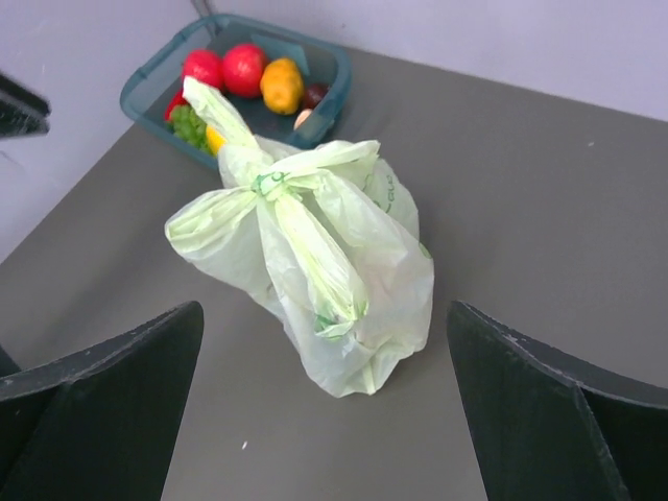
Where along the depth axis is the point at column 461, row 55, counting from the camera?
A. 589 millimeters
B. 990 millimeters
A. 589 millimeters
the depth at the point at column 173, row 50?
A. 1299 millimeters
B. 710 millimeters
B. 710 millimeters
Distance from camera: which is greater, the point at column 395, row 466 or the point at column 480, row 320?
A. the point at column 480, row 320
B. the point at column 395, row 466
B. the point at column 395, row 466
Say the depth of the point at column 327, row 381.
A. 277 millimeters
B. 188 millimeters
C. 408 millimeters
C. 408 millimeters
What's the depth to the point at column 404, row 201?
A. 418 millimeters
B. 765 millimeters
A. 418 millimeters
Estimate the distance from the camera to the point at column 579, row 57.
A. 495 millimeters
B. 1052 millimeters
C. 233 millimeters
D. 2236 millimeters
A. 495 millimeters
